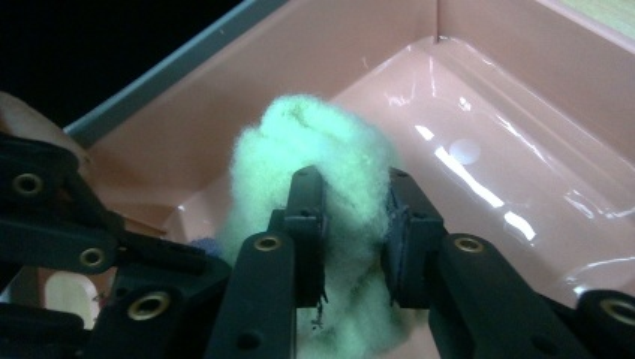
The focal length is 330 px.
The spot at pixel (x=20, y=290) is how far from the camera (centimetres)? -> About 13.7 cm from the camera.
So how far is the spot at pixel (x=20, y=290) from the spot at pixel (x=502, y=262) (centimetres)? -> Straight line: 18.1 cm.
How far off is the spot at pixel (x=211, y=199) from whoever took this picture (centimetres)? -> I'd estimate 22.4 cm.
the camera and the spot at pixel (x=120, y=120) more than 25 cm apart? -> Nope
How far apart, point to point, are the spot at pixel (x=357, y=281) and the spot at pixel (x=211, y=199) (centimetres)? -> Around 16.0 cm.
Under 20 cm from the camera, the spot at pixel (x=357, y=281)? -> Yep
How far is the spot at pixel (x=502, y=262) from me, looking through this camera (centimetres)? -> Around 6.4 cm.
